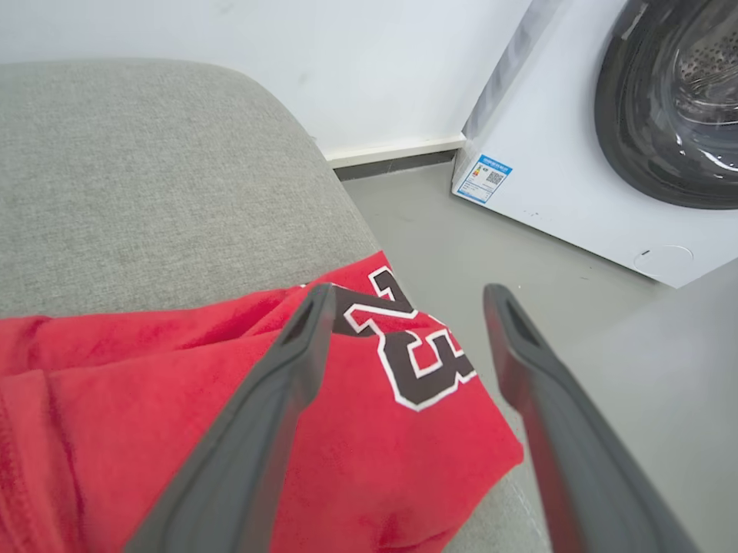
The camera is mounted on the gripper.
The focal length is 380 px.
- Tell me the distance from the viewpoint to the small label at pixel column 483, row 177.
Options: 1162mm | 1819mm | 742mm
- 742mm
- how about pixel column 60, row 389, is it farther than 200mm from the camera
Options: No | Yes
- No
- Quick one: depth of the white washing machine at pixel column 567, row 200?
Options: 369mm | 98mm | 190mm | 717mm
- 717mm
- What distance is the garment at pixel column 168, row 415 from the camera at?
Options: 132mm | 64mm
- 132mm
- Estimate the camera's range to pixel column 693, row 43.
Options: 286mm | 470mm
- 470mm
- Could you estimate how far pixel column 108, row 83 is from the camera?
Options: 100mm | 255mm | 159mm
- 255mm
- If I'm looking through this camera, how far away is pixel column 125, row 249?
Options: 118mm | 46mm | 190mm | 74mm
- 190mm
